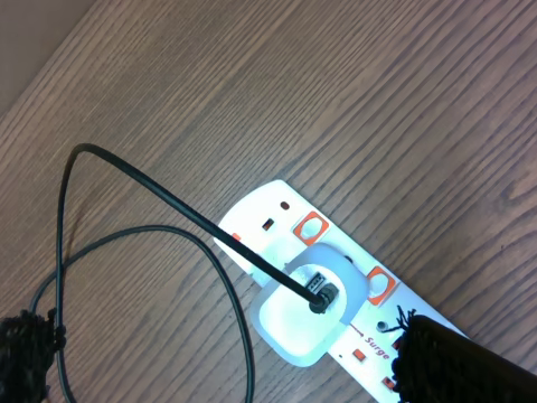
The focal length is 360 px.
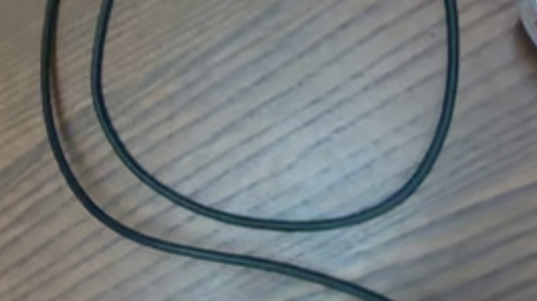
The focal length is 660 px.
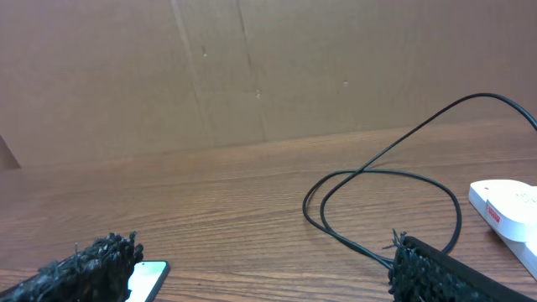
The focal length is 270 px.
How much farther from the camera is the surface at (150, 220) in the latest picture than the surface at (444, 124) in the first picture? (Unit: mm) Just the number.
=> 191
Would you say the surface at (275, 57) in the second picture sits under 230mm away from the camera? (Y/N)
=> N
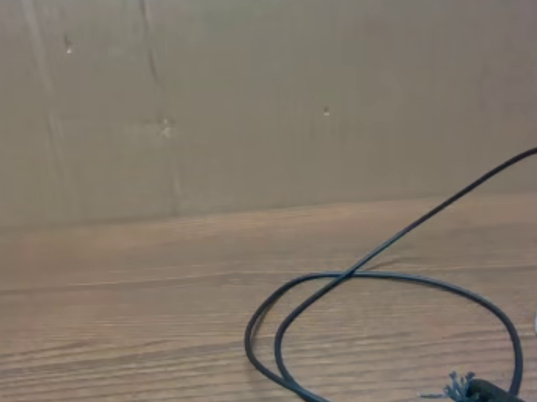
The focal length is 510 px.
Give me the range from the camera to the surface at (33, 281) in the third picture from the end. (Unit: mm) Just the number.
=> 310
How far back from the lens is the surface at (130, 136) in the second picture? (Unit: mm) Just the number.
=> 316
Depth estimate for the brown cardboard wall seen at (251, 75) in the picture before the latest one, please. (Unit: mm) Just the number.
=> 603
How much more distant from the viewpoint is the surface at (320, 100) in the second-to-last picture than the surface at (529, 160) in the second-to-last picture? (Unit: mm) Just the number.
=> 199
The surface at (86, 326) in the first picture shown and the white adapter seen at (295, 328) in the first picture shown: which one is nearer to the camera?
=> white adapter seen at (295, 328) in the first picture shown
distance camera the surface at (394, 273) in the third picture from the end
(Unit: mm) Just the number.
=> 289
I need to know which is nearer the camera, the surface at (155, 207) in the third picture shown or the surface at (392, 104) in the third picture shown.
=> surface at (155, 207) in the third picture shown
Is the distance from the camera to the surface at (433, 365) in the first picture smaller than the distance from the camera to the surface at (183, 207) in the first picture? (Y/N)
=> Y
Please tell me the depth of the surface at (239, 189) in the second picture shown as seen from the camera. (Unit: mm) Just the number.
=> 304
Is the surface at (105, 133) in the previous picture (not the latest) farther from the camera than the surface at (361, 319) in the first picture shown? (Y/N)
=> Y
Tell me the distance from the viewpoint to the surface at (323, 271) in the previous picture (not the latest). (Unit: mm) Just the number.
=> 300
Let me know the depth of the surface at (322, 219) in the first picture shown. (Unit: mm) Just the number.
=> 251
